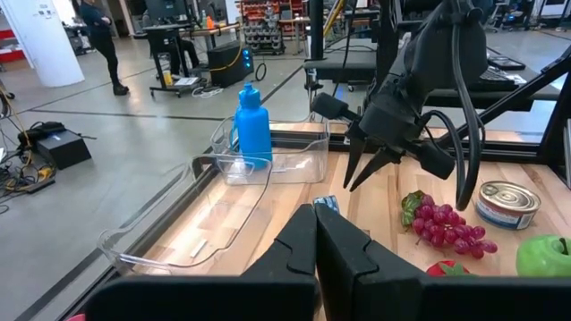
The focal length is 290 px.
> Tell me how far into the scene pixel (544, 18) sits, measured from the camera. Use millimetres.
5601
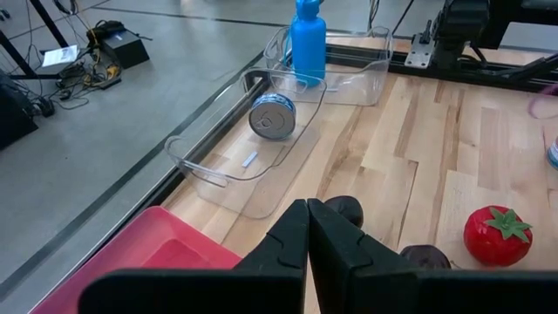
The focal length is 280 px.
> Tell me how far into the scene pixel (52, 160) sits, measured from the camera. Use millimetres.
1931
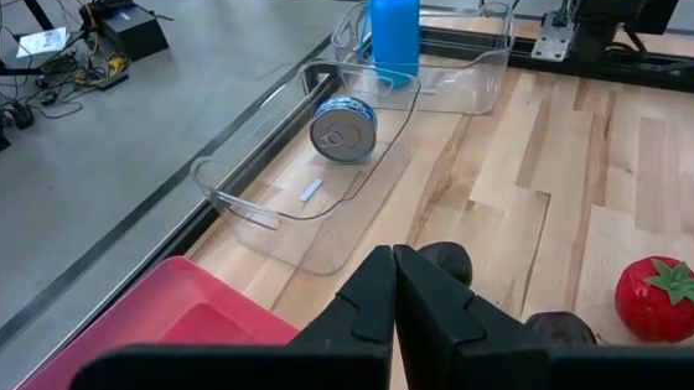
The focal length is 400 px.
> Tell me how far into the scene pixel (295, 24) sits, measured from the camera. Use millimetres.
2962
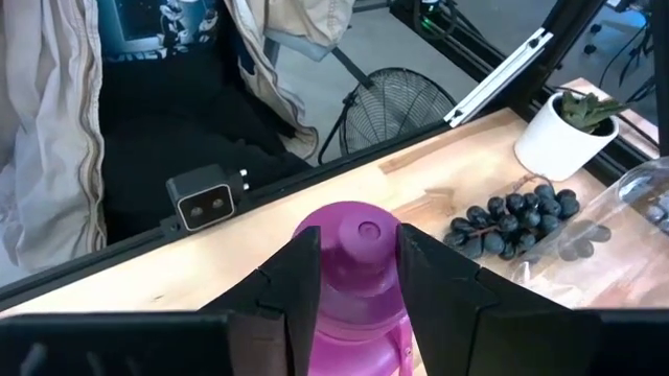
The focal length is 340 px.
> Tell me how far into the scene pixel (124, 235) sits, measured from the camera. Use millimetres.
486
